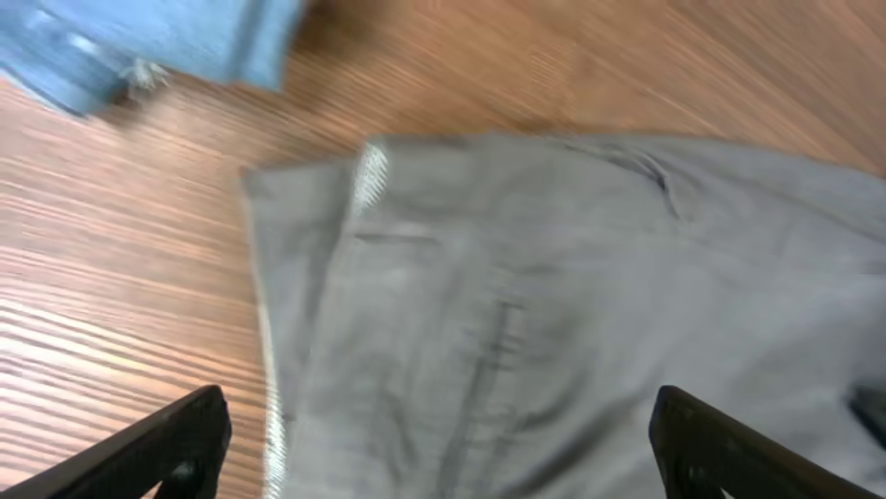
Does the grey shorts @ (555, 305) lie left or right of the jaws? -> Right
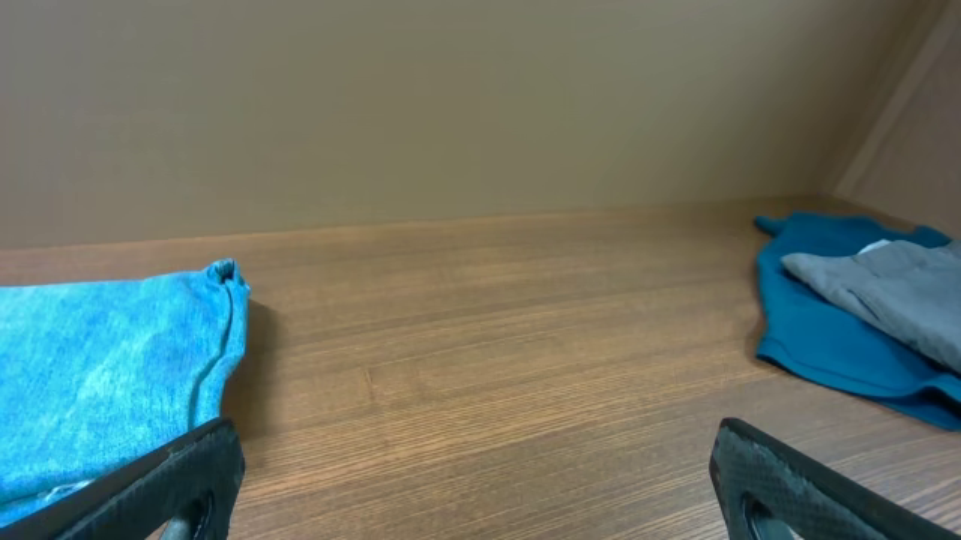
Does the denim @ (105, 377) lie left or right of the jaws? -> Left
